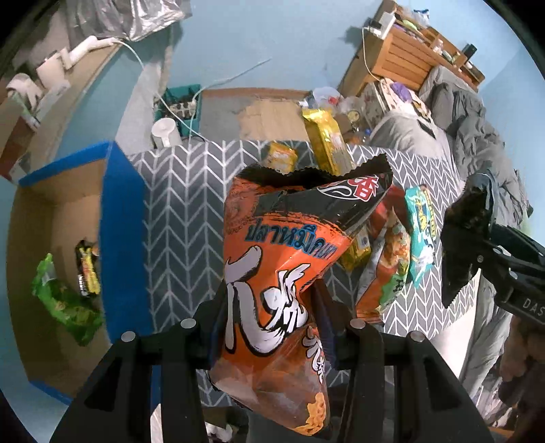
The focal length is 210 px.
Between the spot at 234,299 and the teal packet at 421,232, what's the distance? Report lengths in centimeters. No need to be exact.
31 cm.

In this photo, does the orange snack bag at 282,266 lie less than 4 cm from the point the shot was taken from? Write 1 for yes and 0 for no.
0

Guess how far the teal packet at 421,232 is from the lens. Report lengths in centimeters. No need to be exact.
26 cm.

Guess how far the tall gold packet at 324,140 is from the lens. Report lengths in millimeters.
236 mm.

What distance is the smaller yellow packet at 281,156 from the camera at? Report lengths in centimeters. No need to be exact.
28 cm.

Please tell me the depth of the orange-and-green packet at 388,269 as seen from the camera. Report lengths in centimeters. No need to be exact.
24 cm.

